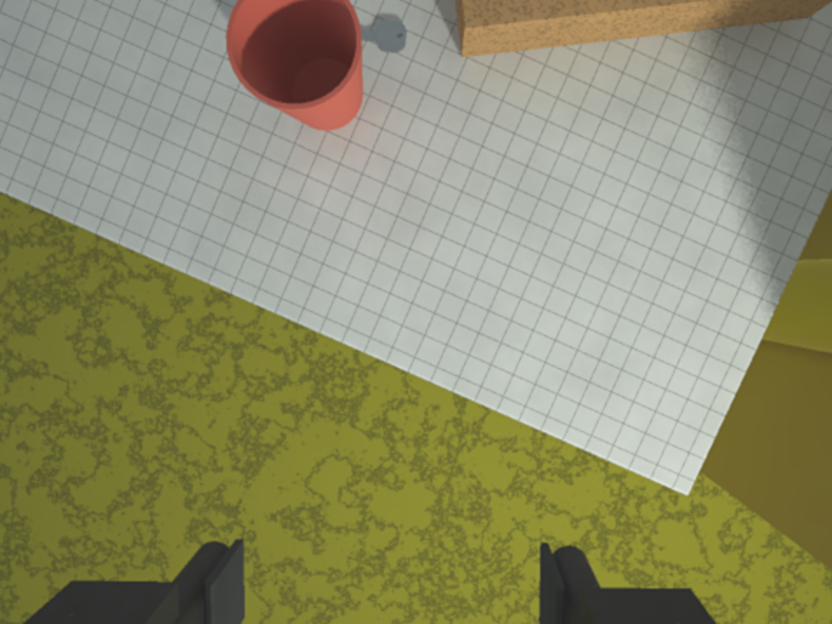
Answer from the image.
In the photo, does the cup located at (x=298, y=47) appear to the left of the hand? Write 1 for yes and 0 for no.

1

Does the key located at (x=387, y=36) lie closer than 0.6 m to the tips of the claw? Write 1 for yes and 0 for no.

1

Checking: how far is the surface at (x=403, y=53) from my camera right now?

Around 0.450 m

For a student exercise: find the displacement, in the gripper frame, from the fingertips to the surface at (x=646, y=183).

0.163 m right, 0.119 m up, 0.341 m forward

